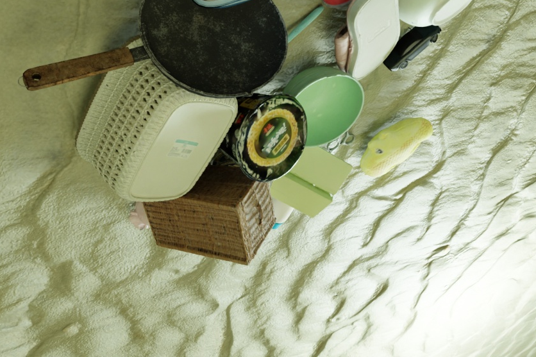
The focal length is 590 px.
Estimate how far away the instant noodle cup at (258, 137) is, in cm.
92.3
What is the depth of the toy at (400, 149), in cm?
118.8
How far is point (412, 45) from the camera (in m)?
1.016
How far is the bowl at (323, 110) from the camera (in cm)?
100.5
